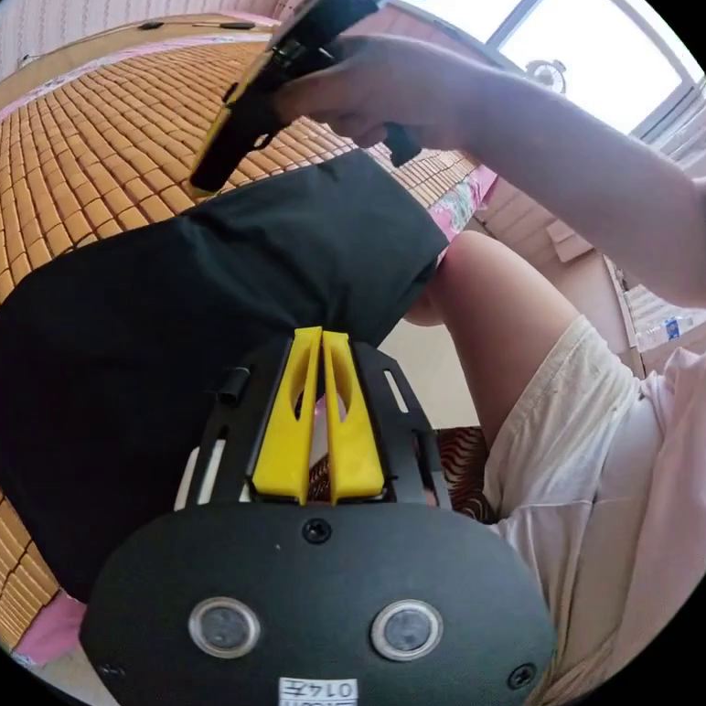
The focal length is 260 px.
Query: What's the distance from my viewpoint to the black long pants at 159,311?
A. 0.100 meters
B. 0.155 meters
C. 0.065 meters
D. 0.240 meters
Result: B
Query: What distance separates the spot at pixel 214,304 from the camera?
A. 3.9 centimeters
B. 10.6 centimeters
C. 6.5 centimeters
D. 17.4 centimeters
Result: D
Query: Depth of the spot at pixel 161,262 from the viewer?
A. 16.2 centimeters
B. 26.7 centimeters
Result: A
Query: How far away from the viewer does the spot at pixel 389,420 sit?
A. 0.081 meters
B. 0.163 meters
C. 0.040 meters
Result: A
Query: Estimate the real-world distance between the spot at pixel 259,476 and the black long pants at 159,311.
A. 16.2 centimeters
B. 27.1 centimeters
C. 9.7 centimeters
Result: A
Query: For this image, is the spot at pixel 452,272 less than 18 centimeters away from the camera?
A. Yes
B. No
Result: B
